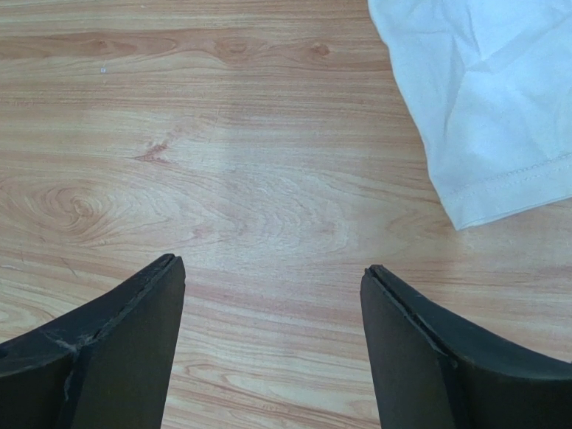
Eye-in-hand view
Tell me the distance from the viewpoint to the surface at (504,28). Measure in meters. The estimated depth of the surface at (504,28) from the camera is 0.212 meters.
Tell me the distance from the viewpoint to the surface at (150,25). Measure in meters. The estimated depth of the surface at (150,25) from the camera is 0.268 meters.
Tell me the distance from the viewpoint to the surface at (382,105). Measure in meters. The estimated depth of the surface at (382,105) from the camera is 0.234 meters.
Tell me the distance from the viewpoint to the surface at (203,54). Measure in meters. The estimated depth of the surface at (203,54) from the camera is 0.260 meters.
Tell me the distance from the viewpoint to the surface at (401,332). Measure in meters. The estimated depth of the surface at (401,332) from the camera is 0.099 meters.
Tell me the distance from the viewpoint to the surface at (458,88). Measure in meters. The estimated depth of the surface at (458,88) from the camera is 0.217 meters.
